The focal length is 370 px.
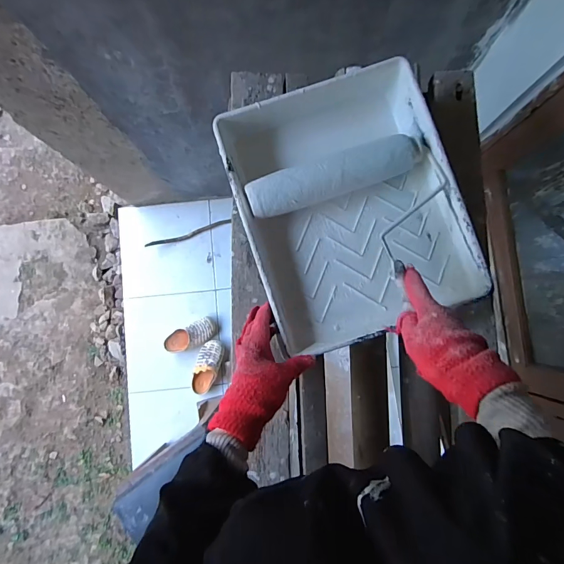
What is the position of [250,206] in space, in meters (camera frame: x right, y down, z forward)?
(-0.043, -0.102, 0.504)

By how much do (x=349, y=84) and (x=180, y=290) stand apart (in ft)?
4.237

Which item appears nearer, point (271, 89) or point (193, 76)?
point (271, 89)

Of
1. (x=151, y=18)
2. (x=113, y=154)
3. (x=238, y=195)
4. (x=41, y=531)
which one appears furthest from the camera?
(x=41, y=531)

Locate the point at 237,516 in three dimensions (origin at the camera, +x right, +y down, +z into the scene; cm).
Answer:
(-3.2, 17.2, 27.4)

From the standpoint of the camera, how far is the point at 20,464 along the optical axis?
1.669m

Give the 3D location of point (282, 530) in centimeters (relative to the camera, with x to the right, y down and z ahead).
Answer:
(0.0, 17.0, 25.6)

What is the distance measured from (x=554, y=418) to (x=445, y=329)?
623 millimetres

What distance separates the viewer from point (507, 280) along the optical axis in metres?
0.926

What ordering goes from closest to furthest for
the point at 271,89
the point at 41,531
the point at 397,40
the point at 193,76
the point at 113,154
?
1. the point at 271,89
2. the point at 397,40
3. the point at 193,76
4. the point at 113,154
5. the point at 41,531

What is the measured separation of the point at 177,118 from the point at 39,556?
191.8 centimetres

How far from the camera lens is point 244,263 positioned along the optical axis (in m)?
0.562

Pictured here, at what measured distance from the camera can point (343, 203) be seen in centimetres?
53.9

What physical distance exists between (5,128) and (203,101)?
157.9 cm

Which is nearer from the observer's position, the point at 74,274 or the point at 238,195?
the point at 238,195

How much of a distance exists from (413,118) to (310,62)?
408 mm

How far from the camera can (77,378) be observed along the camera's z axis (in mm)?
1711

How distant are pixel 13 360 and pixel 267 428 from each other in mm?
1680

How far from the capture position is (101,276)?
1.729 m

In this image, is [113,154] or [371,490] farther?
[113,154]

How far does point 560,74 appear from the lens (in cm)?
68.8

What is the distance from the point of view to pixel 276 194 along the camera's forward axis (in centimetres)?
49.3

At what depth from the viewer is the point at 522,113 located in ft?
2.616
